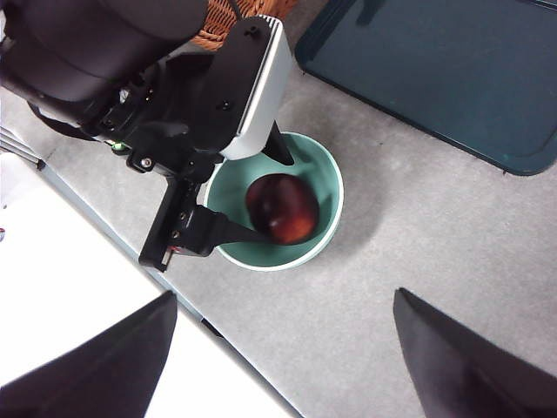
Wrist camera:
What's the range from the camera to the surface at (470, 14) in cm? Answer: 37.2
What's the range from the camera to the plum at (283, 210) in cm? Answer: 30.0
What's the range from the camera to the bowl at (322, 174) in cm? Answer: 33.9
What's the range from the camera to the tray at (435, 61) in cm? Answer: 36.8
